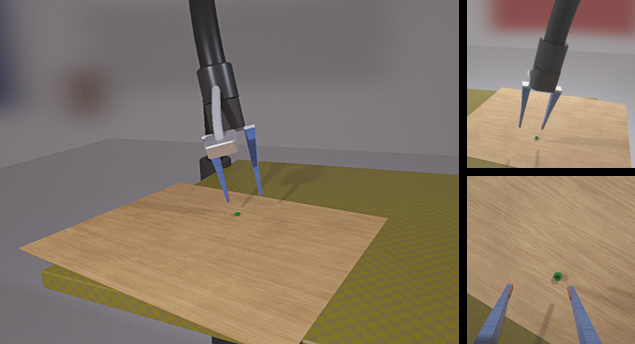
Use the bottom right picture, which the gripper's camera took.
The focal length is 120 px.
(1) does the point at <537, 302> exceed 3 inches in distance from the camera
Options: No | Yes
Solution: Yes
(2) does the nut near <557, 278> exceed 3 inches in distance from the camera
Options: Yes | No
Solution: Yes
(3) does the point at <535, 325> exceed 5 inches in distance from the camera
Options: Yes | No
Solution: Yes
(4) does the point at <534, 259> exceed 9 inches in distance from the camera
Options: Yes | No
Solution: No
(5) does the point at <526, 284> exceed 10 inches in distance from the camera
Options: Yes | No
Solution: No
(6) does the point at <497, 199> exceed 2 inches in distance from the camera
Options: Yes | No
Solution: Yes
